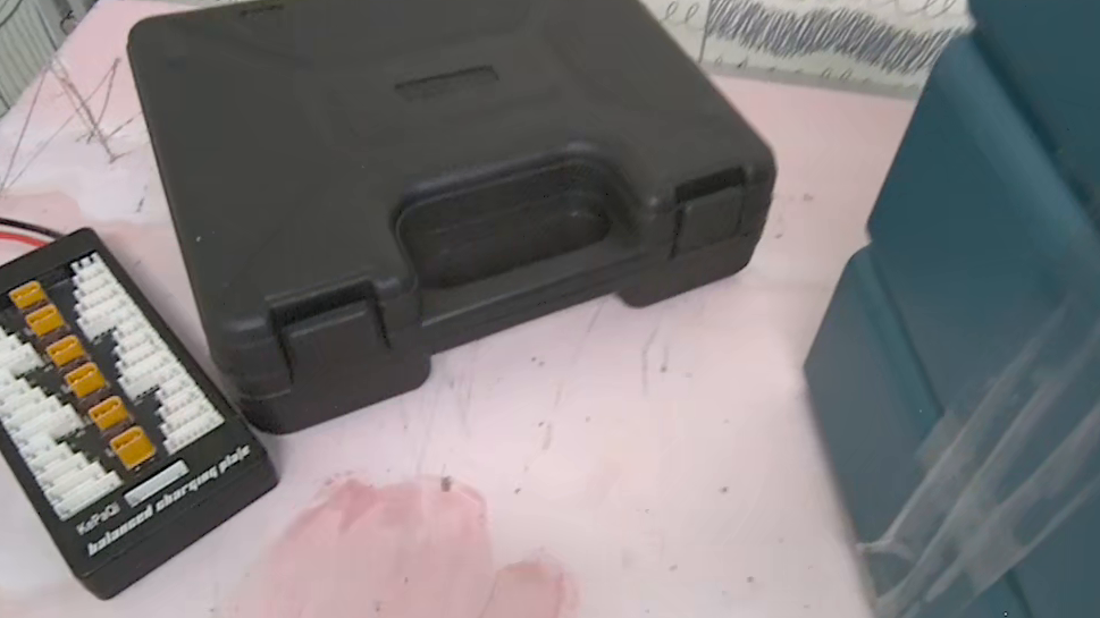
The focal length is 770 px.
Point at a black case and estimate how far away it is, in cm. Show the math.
Location: (452, 151)
Edges: (178, 236), (713, 87)
Size in the image = sqrt((713 - 178)^2 + (236 - 87)^2) = 555 px
Actual size: about 22.0 cm
Depth = focal length * actual size / size in the image = 770 * 22.0 / 555 = 30.5 cm
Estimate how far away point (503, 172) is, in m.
0.303
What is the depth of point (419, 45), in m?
0.333
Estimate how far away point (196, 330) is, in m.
0.319
